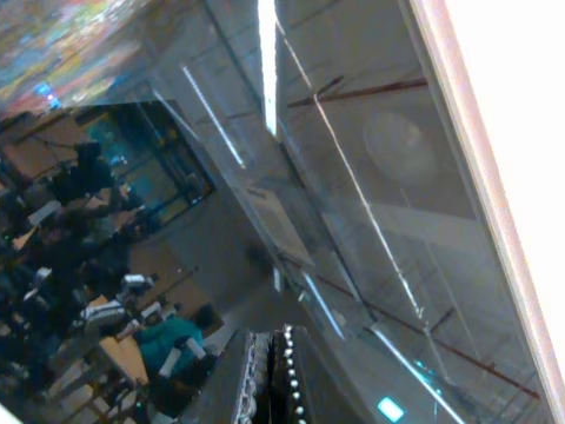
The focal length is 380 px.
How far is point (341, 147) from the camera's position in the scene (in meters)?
2.893

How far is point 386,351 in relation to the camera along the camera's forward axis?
4193mm

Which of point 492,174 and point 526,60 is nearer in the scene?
point 526,60

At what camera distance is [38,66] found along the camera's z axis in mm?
2220

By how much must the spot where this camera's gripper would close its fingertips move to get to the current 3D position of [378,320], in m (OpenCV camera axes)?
(0.974, 1.074, 3.823)

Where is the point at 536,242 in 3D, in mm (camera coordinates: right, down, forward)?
(599, 71, 916)

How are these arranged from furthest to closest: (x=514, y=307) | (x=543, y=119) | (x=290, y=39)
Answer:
(x=290, y=39)
(x=514, y=307)
(x=543, y=119)

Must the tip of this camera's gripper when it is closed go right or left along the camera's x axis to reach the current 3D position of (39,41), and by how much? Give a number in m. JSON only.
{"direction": "left", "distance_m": 1.196}

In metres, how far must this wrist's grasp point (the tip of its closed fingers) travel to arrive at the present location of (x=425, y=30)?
0.802

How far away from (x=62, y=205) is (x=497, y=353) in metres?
3.401

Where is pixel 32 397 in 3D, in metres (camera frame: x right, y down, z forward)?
(-1.325, 0.981, 1.960)

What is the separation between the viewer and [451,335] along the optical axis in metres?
3.430

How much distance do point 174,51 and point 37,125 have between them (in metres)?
1.445

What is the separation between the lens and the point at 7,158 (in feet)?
6.808

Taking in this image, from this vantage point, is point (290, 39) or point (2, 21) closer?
point (2, 21)

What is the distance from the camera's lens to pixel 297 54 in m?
2.534

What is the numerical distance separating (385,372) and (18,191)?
12.476 feet

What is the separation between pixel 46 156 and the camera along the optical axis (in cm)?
215.9

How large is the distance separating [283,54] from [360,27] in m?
0.654

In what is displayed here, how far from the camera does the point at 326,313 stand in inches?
172.92

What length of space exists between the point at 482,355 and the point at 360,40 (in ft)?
9.118

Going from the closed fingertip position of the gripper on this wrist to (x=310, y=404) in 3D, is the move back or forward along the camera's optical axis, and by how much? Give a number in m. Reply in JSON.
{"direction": "back", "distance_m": 0.035}

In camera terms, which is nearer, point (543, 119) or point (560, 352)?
point (543, 119)

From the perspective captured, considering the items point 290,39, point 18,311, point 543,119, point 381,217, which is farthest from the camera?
point 381,217

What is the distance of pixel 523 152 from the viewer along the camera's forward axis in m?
0.829

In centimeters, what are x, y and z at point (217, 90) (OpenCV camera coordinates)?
(-56.2, -103.9, 324.8)

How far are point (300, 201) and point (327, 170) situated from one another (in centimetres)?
55.2
